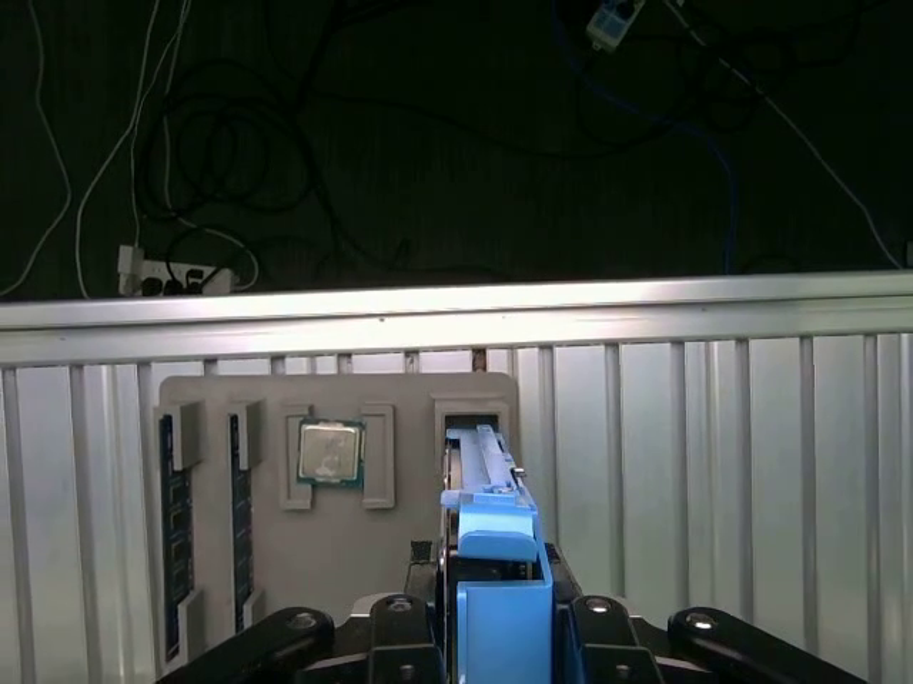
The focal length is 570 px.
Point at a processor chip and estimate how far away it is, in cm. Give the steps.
Position in the image: (331, 445)
Edge pixels: (328, 483), (332, 420)
Apparent span = √((332 − 328)² + (483 − 420)²) = 63 px
Actual span ≈ 3.5 cm
Depth = focal length × actual span ÷ apparent span = 570 × 3.5 ÷ 63 = 31.7 cm
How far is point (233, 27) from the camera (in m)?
1.15
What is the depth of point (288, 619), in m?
0.10
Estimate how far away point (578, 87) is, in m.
1.17
